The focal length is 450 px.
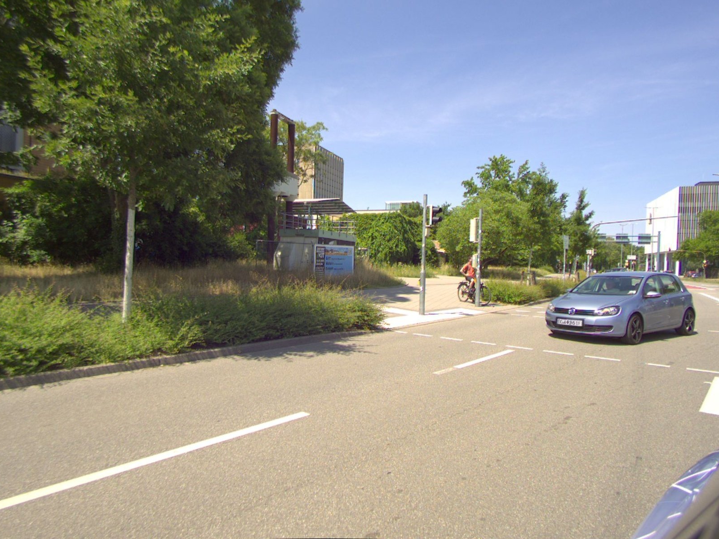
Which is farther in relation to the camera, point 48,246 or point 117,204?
point 48,246

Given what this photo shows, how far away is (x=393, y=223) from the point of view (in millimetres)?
45345

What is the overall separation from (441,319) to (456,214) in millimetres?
30646

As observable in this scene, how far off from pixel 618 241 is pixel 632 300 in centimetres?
8189

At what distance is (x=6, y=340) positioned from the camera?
205 inches

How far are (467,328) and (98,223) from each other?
1888cm

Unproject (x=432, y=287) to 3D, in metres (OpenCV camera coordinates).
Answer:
(3.82, 0.89, 23.78)

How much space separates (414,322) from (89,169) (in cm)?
803

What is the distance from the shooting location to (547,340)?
960 cm

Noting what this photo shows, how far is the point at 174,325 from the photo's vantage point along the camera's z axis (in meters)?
7.00

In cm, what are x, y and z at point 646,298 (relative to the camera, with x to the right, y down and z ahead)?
(597, 58, 979)

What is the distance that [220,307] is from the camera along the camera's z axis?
7.96 meters

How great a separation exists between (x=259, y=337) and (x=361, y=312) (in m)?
2.71

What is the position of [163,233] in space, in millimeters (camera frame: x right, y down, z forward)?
(-10195, -1776, 22511)

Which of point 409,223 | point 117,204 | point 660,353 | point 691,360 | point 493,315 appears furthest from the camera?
point 409,223

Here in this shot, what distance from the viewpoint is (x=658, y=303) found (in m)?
10.0

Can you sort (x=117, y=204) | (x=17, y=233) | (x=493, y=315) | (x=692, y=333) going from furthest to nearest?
(x=17, y=233)
(x=117, y=204)
(x=493, y=315)
(x=692, y=333)

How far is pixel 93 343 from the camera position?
617 centimetres

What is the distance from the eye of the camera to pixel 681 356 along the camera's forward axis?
8.06 m

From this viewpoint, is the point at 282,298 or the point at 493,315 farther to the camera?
the point at 493,315

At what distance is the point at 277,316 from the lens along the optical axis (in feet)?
27.4

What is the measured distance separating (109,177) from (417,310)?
978 cm

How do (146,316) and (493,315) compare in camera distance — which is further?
(493,315)
